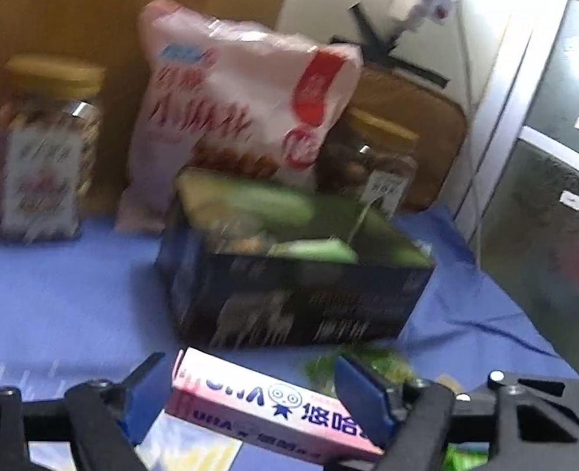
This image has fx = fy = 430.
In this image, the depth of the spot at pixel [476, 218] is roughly 69.3 cm.
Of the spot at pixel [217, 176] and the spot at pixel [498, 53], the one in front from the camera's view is the spot at pixel [217, 176].
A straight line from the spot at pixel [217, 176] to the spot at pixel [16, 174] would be 17.6 cm long.
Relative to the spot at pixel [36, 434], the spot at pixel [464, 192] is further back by 62.9 cm.
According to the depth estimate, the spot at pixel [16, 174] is 29.8 cm from the camera.
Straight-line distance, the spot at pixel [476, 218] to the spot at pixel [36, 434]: 72.7 cm.
